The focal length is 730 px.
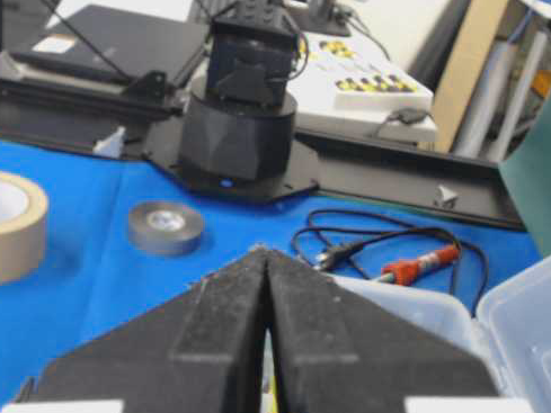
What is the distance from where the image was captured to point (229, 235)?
2.334 feet

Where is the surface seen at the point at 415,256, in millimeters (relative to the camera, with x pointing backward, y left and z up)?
(-739, -141, -50)

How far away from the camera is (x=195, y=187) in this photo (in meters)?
0.76

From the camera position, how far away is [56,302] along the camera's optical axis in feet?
1.90

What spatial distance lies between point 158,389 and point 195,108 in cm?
70.0

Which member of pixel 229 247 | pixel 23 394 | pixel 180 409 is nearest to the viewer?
pixel 180 409

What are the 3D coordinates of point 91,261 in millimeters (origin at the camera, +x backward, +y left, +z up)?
(-637, 160, -48)

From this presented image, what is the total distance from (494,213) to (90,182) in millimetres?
457

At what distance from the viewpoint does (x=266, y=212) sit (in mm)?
765

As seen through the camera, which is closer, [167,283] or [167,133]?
[167,283]

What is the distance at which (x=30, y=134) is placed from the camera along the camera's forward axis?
830 millimetres

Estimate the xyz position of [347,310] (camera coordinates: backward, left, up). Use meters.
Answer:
(-0.105, -0.010, -0.015)

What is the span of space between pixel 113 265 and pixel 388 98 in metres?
0.76

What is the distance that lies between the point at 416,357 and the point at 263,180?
0.71 metres

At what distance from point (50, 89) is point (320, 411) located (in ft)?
3.01

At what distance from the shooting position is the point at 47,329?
54.9cm

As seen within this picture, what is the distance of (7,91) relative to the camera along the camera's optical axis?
0.93m

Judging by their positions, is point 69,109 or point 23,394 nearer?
point 23,394

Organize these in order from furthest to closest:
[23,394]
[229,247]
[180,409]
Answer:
[229,247], [23,394], [180,409]

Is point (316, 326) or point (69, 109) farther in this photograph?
point (69, 109)

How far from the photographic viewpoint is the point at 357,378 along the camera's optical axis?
8.1cm

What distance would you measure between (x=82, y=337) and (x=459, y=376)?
49.6 centimetres

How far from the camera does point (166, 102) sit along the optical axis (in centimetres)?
96.4
